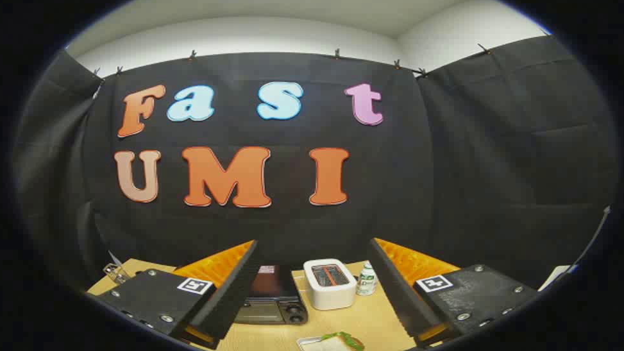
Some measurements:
Please tell me the depth of the point at (168,199) as seen from the camera.
Answer: 688 mm.
Where in the image can you see the table?
Answer: (374,323)
